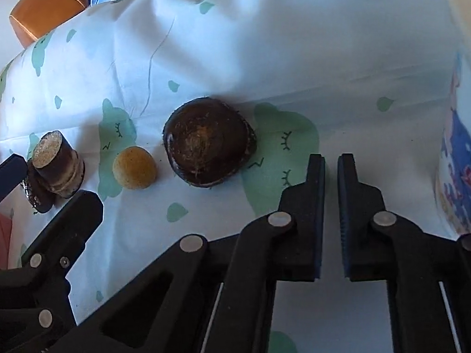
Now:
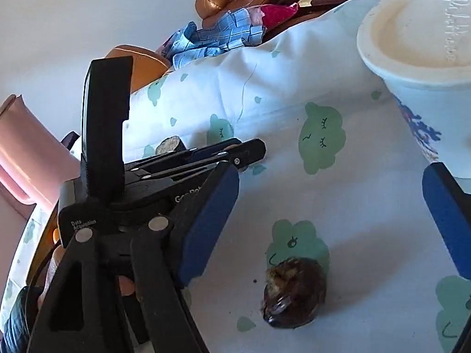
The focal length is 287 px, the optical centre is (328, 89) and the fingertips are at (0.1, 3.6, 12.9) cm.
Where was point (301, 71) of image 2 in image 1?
[250, 44]
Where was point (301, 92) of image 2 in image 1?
[251, 82]
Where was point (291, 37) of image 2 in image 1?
out of view
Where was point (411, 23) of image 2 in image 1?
out of view
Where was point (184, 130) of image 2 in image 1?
[71, 118]
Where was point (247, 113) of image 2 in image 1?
[155, 104]
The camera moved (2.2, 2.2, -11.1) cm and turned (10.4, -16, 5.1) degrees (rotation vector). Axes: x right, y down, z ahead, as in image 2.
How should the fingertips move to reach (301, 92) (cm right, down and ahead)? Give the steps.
Same point in image 1: (251, 82)
Lens distortion: small
Without the rotation = (251, 82) rotated by (-10.4, 16, -5.1) degrees = (335, 137)
Parallax in y = 137 − 92 = 45 px
Pixels from centre = 137 − 89 = 48 px
Depth = (focal length × move down − pixels from centre × move ahead) / parallax = (287 × 2.2 − 48 × (-11.1)) / 45 = (631.4 − (-532.8)) / 45 = 1164.2 / 45 = 25.9 cm
Right of the camera = (x − centre x) × depth / focal length = (301 − 328) × 25.9 / 287 = -2.4 cm
Down from the camera = (y − centre y) × depth / focal length = (92 − 89) × 25.9 / 287 = 0.3 cm
From the fingertips = (right, down, depth) − fingertips = (-2.4, 0.3, 25.9) − (0.1, 3.6, 12.9) = (-2.5, -3.3, 13.0) cm
Between the fingers? no
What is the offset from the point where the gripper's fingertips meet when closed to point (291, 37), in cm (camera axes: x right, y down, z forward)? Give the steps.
Same point in image 1: out of view, so can't triangulate
Depth by eye ≈ 27.9 cm
Right of the camera = (x − centre x) × depth / focal length = (291 − 328) × 27.9 / 287 = -3.6 cm
Down from the camera = (y − centre y) × depth / focal length = (37 − 89) × 27.9 / 287 = -5.1 cm
From the fingertips = (right, down, depth) − fingertips = (-3.6, -5.1, 27.9) − (0.1, 3.6, 12.9) = (-3.7, -8.7, 15.0) cm
Between the fingers? no
